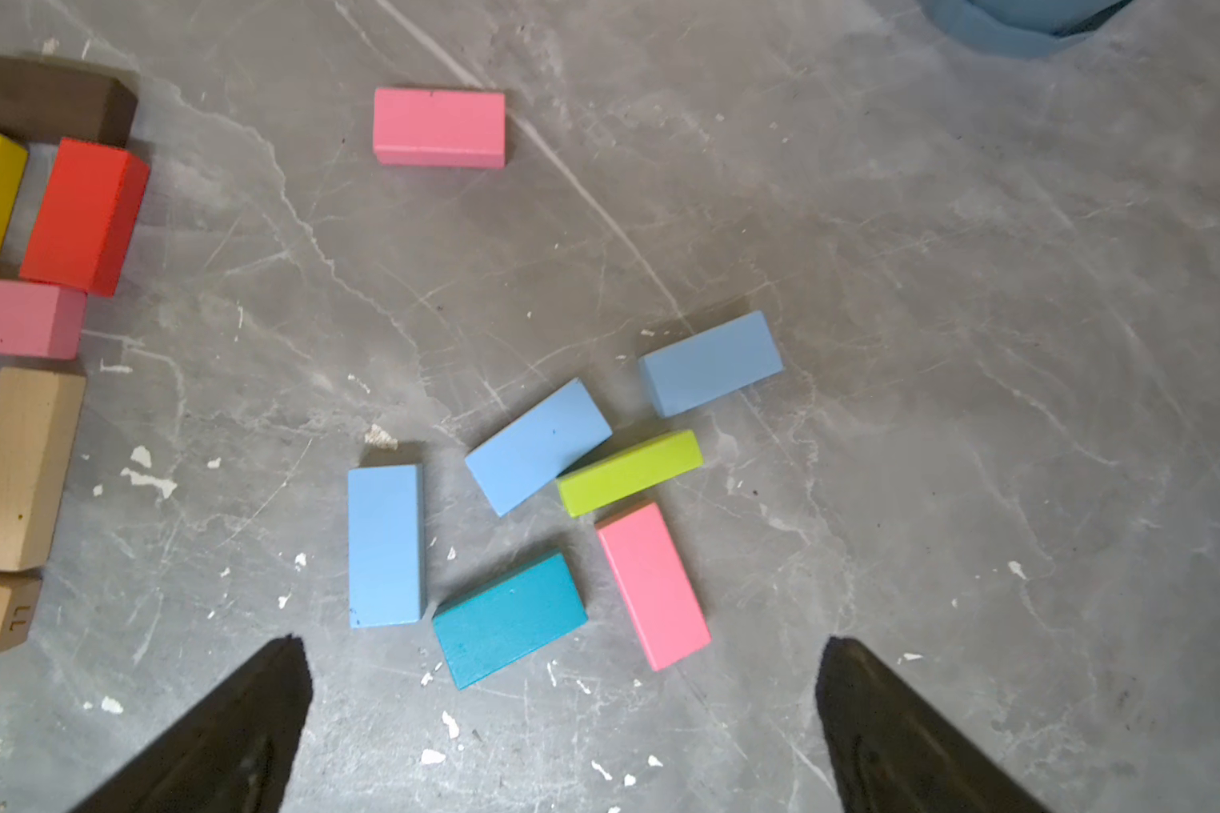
Sanity check: how long is the red block at column 75, row 252 really?
[A] 17mm
[B] 9mm
[C] 32mm
[D] 60mm
[D]

Tell me how long the pink block at column 433, row 129 is, end to end.
[A] 60mm
[B] 124mm
[C] 29mm
[A]

